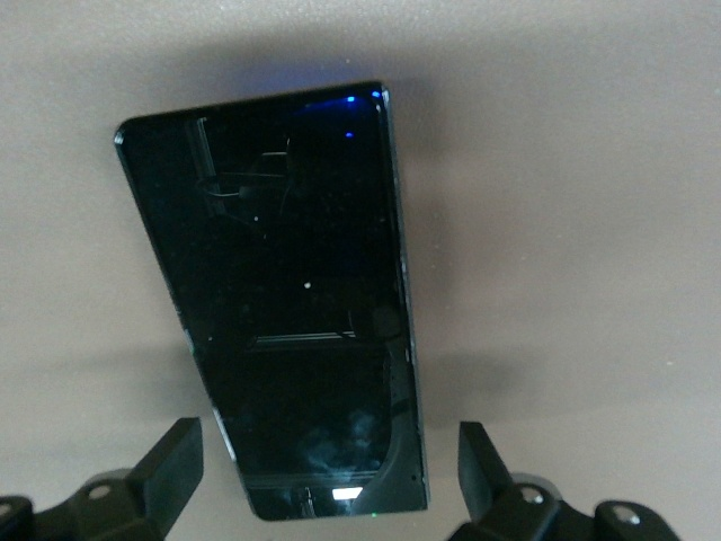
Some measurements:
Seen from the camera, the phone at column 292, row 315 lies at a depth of 5.0 inches.
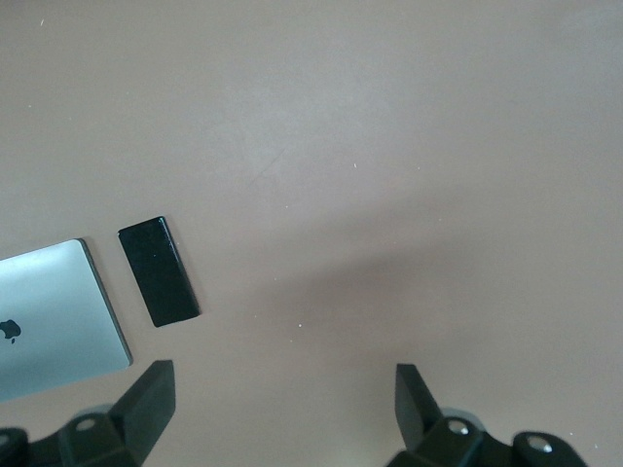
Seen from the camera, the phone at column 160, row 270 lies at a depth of 22.0 inches.
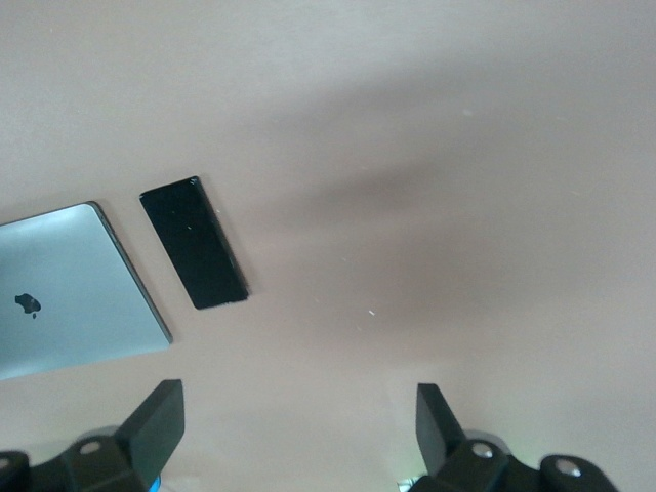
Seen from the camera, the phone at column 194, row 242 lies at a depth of 18.2 inches.
